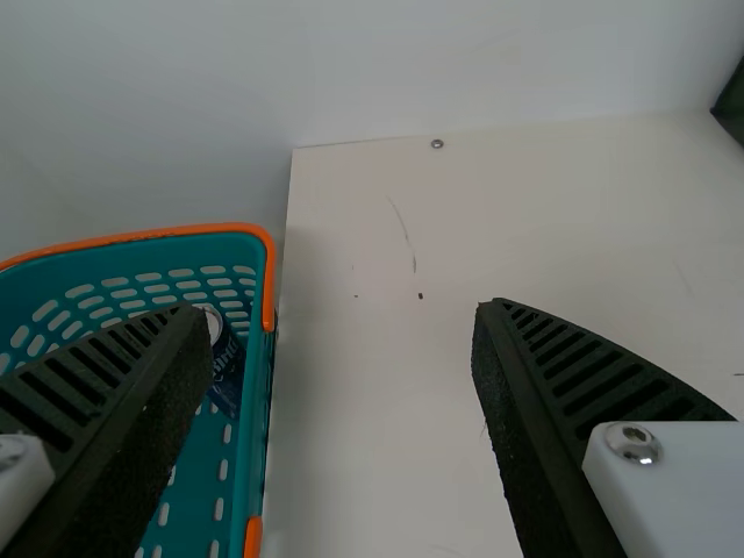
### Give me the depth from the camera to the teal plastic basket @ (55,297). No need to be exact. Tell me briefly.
Around 442mm.

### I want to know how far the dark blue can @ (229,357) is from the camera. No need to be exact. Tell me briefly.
Somewhere near 399mm.

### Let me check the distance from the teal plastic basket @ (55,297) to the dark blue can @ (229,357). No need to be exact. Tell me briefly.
Looks like 198mm.

